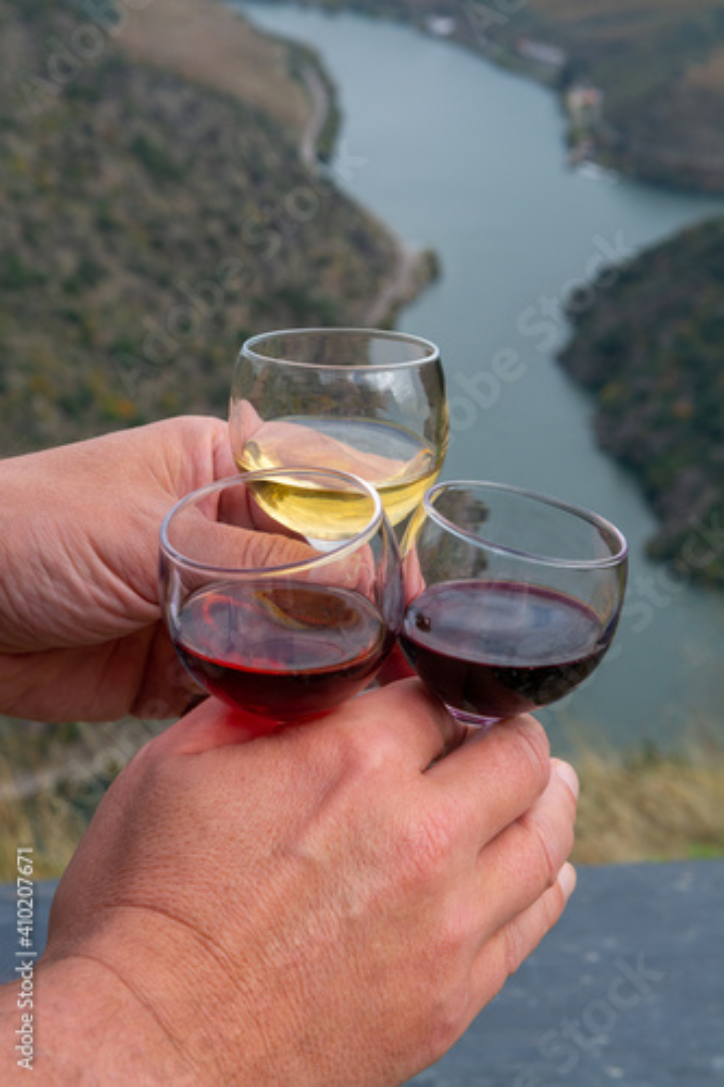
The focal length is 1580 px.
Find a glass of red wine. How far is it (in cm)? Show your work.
Pixel: (281, 594)
Endpoints: (244, 475), (318, 716)
Apparent size = √((318 - 244)² + (716 - 475)²) = 252 px
Actual size ≈ 6.7 cm
Distance = focal length · actual size / apparent size = 1580 · 6.7 / 252 = 42.0 cm
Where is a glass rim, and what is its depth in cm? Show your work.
Pixel: (270, 568)
Endpoints: (159, 535), (383, 511)
Apparent size = √((383 - 159)² + (535 - 511)²) = 225 px
Actual size ≈ 5.8 cm
Distance = focal length · actual size / apparent size = 1580 · 5.8 / 225 = 40.7 cm
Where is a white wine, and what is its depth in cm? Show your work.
Pixel: (340, 453)
Endpoints: (240, 468), (438, 472)
Apparent size = √((438 - 240)² + (472 - 468)²) = 198 px
Actual size ≈ 6.6 cm
Distance = focal length · actual size / apparent size = 1580 · 6.6 / 198 = 52.7 cm
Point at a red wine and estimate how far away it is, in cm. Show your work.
Pixel: (281, 646)
Endpoints: (175, 640), (388, 651)
Apparent size = √((388 - 175)² + (651 - 640)²) = 213 px
Actual size ≈ 5.6 cm
Distance = focal length · actual size / apparent size = 1580 · 5.6 / 213 = 41.5 cm
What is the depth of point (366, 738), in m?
0.410
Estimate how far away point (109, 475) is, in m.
0.544
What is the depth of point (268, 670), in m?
0.408
